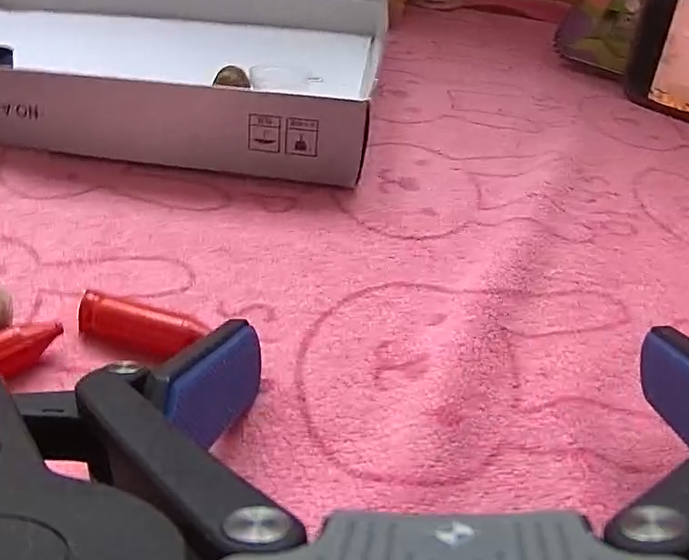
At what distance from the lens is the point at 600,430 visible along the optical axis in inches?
6.33

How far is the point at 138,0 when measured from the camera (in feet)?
1.418

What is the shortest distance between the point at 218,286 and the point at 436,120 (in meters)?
0.169

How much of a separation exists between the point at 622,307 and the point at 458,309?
0.054 m

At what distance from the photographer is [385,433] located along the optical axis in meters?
0.159

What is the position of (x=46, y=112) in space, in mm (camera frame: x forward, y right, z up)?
(246, -120, 61)

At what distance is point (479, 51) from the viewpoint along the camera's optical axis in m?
0.438

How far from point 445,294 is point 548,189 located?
0.089m

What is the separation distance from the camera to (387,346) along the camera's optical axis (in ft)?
0.610

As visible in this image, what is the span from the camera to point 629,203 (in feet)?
0.873

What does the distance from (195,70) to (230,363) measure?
26.6 cm

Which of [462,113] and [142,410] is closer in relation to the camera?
[142,410]

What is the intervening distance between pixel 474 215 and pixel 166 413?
17.2 centimetres

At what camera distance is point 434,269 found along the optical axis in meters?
0.218

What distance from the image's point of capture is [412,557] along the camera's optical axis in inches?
2.24

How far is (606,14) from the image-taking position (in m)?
0.397

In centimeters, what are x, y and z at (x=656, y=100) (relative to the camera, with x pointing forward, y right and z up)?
(36.8, 18.8, 10.6)

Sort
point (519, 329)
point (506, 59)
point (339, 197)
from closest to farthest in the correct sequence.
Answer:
point (519, 329) < point (339, 197) < point (506, 59)

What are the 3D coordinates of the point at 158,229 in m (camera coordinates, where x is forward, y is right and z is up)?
(0.224, -0.063, 0.015)

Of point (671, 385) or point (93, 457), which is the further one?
point (671, 385)

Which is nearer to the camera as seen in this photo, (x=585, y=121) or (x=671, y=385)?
(x=671, y=385)

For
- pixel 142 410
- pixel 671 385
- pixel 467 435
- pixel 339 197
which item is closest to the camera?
pixel 142 410

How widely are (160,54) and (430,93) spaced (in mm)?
159
